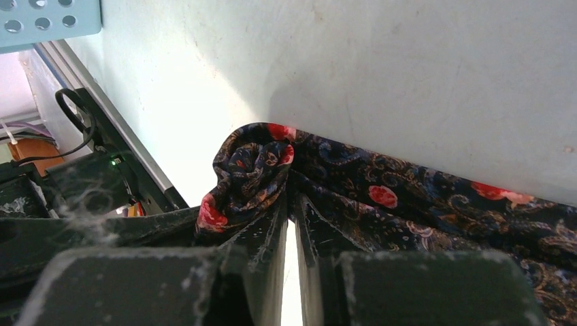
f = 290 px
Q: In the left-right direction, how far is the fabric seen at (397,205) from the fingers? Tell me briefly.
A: 43 mm to the right, more or less.
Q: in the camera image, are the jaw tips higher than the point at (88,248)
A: Yes.
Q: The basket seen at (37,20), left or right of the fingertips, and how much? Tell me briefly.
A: It's 165 mm to the left.
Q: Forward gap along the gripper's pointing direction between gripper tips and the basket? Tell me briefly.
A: The basket: 112 mm.
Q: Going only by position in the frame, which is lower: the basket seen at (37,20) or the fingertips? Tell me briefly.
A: In the frame, the fingertips appear lower than the basket seen at (37,20).
